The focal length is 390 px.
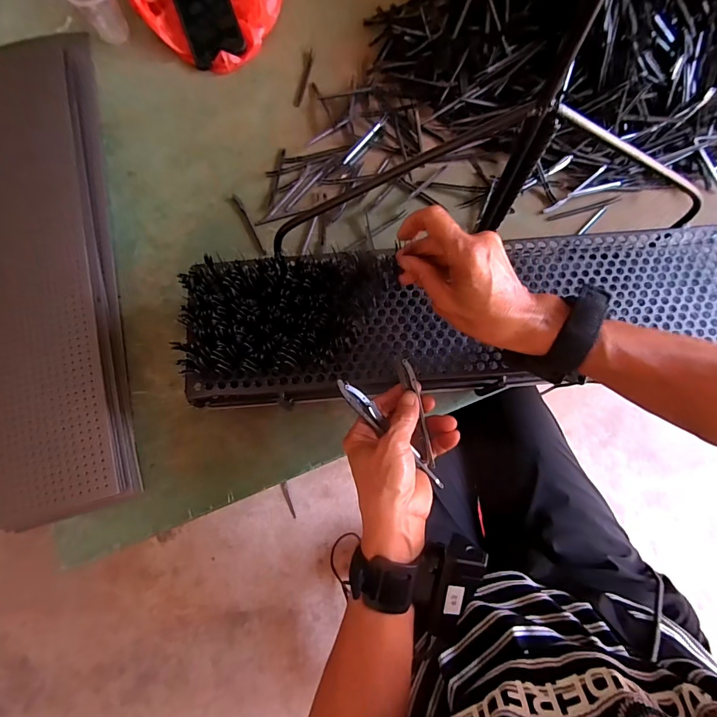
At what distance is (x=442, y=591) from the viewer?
0.944ft

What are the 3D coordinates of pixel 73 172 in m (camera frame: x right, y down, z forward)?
(-0.361, -0.235, 0.497)

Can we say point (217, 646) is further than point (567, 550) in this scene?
Yes

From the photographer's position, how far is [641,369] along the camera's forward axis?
10.45 inches

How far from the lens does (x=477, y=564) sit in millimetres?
283

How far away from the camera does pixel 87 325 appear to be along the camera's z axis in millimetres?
445

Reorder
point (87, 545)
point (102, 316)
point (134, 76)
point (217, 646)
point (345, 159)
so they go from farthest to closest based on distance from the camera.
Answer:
1. point (217, 646)
2. point (134, 76)
3. point (345, 159)
4. point (102, 316)
5. point (87, 545)

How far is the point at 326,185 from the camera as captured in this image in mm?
521

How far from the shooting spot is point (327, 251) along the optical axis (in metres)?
0.501

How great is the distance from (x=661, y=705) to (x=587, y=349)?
0.729ft

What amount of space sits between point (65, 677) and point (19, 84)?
1.165m

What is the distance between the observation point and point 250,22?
22.05 inches

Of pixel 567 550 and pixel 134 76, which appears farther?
pixel 134 76

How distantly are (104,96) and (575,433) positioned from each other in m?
1.152

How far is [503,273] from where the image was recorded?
0.283 meters

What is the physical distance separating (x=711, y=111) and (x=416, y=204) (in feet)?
1.303

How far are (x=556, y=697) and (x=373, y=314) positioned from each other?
319mm

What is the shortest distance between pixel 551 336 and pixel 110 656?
1185mm

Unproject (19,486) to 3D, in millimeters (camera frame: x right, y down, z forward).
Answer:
(-351, 133, 406)

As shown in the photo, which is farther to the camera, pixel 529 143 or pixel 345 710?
pixel 529 143

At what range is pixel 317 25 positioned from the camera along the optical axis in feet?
1.922

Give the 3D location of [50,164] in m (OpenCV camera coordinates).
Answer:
(-0.388, -0.245, 0.495)

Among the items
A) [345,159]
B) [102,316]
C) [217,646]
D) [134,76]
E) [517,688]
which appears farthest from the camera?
[217,646]
